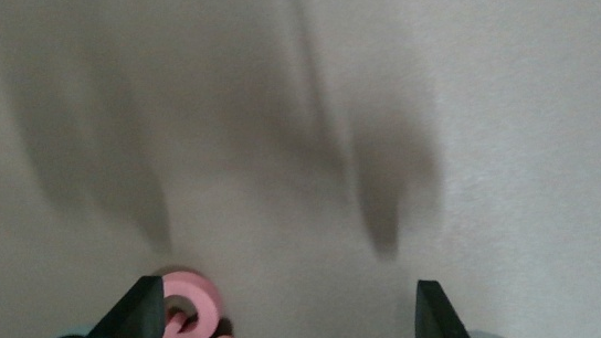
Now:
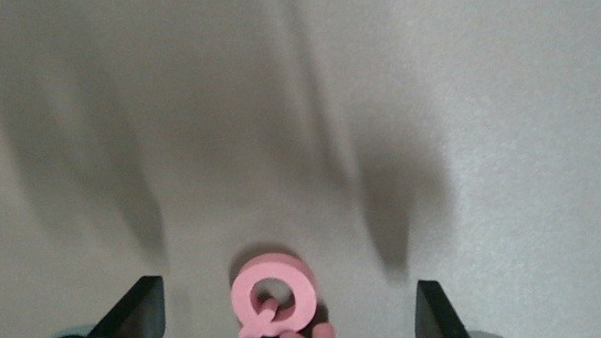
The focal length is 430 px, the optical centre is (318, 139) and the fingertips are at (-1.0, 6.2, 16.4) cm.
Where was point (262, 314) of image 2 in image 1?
[169, 326]
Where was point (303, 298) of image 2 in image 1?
[207, 314]
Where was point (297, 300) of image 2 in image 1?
[201, 316]
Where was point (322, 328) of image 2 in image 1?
out of view
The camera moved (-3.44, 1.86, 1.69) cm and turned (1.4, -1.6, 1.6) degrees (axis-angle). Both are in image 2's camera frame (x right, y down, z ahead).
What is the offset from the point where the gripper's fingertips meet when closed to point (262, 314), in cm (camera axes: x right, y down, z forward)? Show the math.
In image 1: (169, 326)
Lens distortion: small
Corrected for the turn = (169, 326) rotated by (-1.4, 1.6, -1.6) degrees = (186, 341)
Parallax in x = 186 − 262 = -76 px
Pixels from centre = 186 − 318 = -132 px
Depth = (focal length × move right − pixels from centre × move ahead) / parallax = (430 × (-3.44) − (-132) × 1.69) / (-76) = (-1479.2 − (-223.08)) / (-76) = -1256.12 / (-76) = 16.5 cm
Right of the camera = (x − centre x) × depth / focal length = (262 − 318) × 16.5 / 430 = -2.1 cm
Down from the camera = (y − centre y) × depth / focal length = (314 − 139) × 16.5 / 430 = 6.7 cm
Offset = (right, down, depth) − fingertips = (-2.1, 6.7, 16.5) − (-1.0, 6.2, 16.4) = (-1.1, 0.5, 0.1) cm
Would closing now pinch that exact spot? yes
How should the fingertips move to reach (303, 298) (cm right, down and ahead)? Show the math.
In image 1: (207, 314)
Lens distortion: small
Corrected for the turn = (207, 314) rotated by (-1.4, 1.6, -1.6) degrees = (224, 328)
Parallax in x = 224 − 303 = -79 px
Pixels from centre = 224 − 318 = -94 px
Depth = (focal length × move right − pixels from centre × move ahead) / parallax = (430 × (-3.44) − (-94) × 1.69) / (-79) = (-1479.2 − (-158.86)) / (-79) = -1320.34 / (-79) = 16.7 cm
Right of the camera = (x − centre x) × depth / focal length = (303 − 318) × 16.7 / 430 = -0.6 cm
Down from the camera = (y − centre y) × depth / focal length = (298 − 139) × 16.7 / 430 = 6.2 cm
Offset = (right, down, depth) − fingertips = (-0.6, 6.2, 16.7) − (-1.0, 6.2, 16.4) = (0.4, 0.0, 0.3) cm
Would closing now pinch that exact spot? yes
